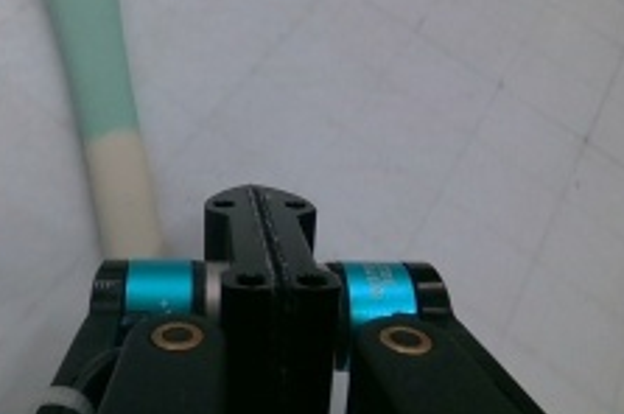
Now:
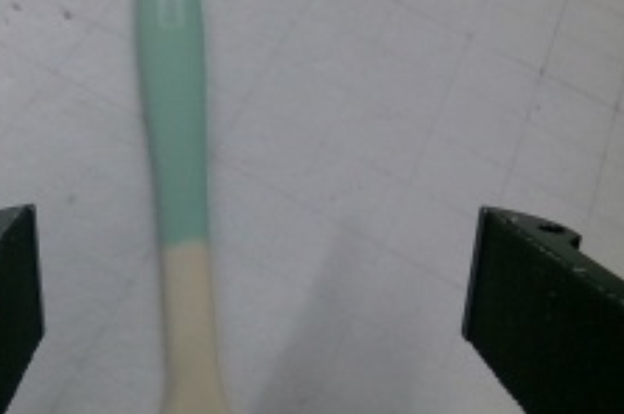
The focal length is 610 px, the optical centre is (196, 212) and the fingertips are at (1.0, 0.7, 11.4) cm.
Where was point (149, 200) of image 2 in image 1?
[49, 232]
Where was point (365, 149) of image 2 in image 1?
[350, 206]
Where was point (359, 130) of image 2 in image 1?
[347, 180]
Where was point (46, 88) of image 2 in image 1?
out of view
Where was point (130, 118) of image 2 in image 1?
[49, 123]
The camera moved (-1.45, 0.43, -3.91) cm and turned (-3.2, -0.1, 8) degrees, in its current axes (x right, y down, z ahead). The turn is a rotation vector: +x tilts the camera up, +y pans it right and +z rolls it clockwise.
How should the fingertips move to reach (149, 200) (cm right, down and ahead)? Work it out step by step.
In image 1: (49, 232)
Lens distortion: small
With the camera's turn undone = (49, 232) rotated by (3.2, 0.1, -8) degrees = (52, 218)
Shift in x = 52 - 149 = -97 px
Pixels from centre = 52 - 196 = -144 px
Depth = (focal length * move right - pixels from centre * move ahead) / shift = (610 * (-1.45) - (-144) * (-3.91)) / (-97) = (-884.5 - 563.04) / (-97) = -1447.54 / (-97) = 14.9 cm
Right of the camera = (x - centre x) * depth / focal length = (149 - 196) * 14.9 / 610 = -1.1 cm
Down from the camera = (y - centre y) * depth / focal length = (200 - 212) * 14.9 / 610 = -0.3 cm
Offset = (right, down, depth) - fingertips = (-1.1, -0.3, 14.9) - (1.0, 0.7, 11.4) = (-2.1, -1.0, 3.5) cm
Would closing now pinch that exact spot? no
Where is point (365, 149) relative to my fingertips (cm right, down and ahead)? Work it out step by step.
In image 1: (350, 206)
Lens distortion: small
With the camera's turn undone = (350, 206) rotated by (3.2, 0.1, -8) degrees = (347, 150)
Shift in x = 347 - 365 = -18 px
Pixels from centre = 347 - 196 = 151 px
Depth = (focal length * move right - pixels from centre * move ahead) / shift = (610 * (-1.45) - 151 * (-3.91)) / (-18) = (-884.5 - (-590.41)) / (-18) = -294.09 / (-18) = 16.3 cm
Right of the camera = (x - centre x) * depth / focal length = (365 - 196) * 16.3 / 610 = 4.5 cm
Down from the camera = (y - centre y) * depth / focal length = (149 - 212) * 16.3 / 610 = -1.7 cm
Offset = (right, down, depth) - fingertips = (4.5, -1.7, 16.3) - (1.0, 0.7, 11.4) = (3.5, -2.4, 4.9) cm
Would closing now pinch that exact spot? no
